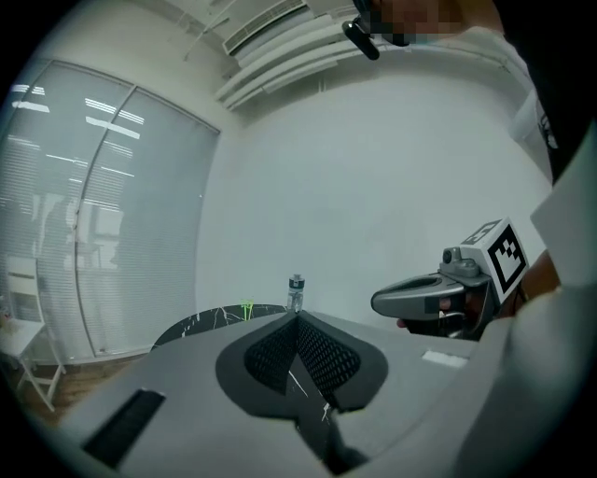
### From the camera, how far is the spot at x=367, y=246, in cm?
75.7

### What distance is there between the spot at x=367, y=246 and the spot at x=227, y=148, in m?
1.797

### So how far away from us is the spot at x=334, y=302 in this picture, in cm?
80.0

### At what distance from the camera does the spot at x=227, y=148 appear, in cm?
140.4

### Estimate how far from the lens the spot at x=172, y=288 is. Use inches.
40.5

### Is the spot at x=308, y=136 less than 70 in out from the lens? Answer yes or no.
Yes.

